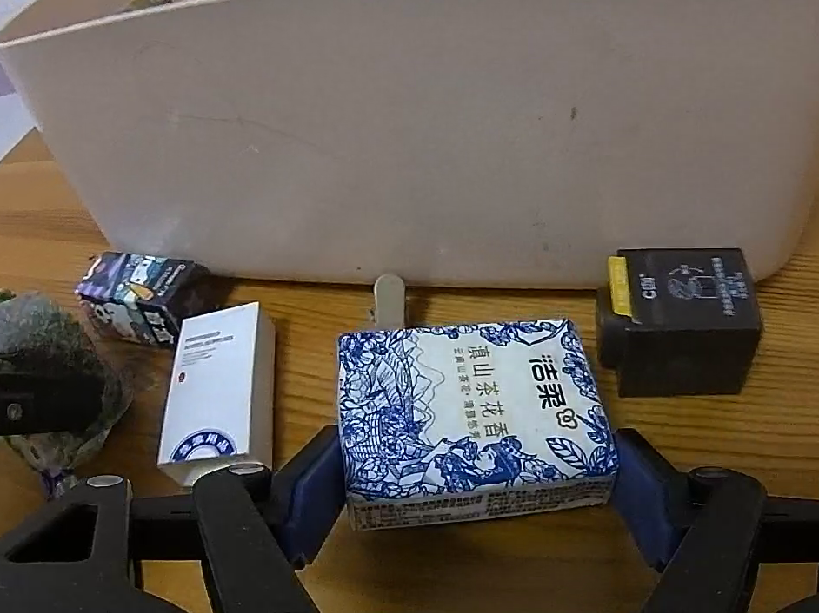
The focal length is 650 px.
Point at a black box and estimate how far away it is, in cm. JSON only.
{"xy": [676, 313], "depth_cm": 17.1}
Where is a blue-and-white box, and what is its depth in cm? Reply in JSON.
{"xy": [469, 422], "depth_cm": 13.2}
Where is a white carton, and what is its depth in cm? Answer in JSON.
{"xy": [217, 418], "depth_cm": 17.8}
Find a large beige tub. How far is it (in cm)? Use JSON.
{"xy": [493, 66], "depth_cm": 14.3}
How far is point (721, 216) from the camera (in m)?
0.18
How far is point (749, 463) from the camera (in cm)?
16.9
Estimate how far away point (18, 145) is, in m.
0.36
